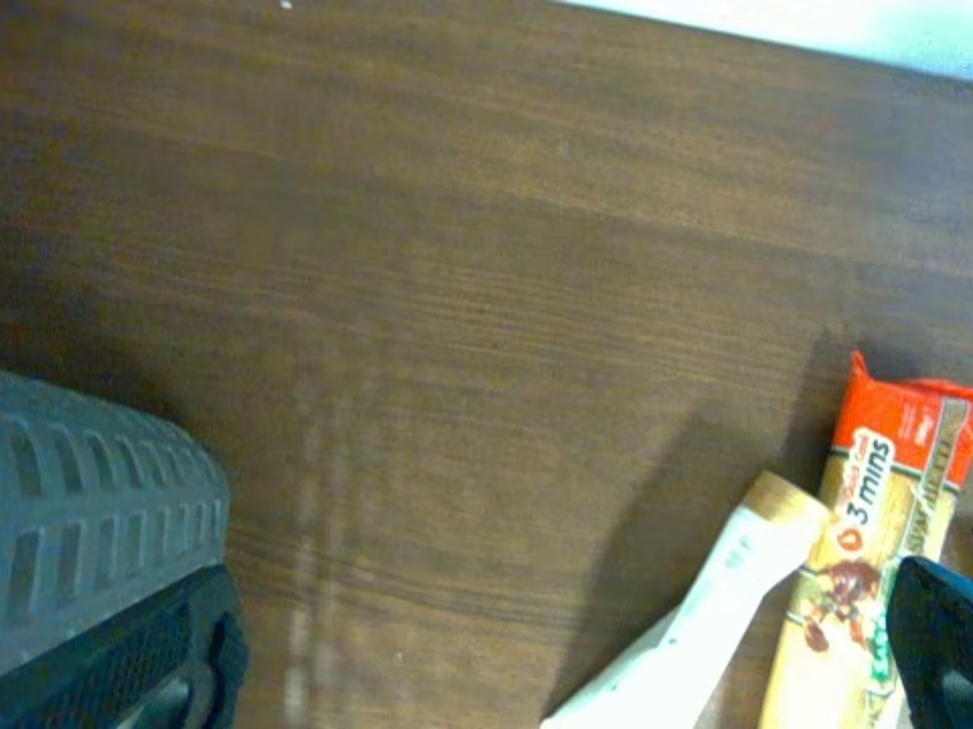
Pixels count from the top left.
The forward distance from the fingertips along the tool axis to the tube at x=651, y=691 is 20 cm.
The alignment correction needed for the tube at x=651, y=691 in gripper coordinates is 5 cm right and 29 cm down.
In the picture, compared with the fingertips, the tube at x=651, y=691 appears lower.
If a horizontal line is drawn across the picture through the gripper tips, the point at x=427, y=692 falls below it.
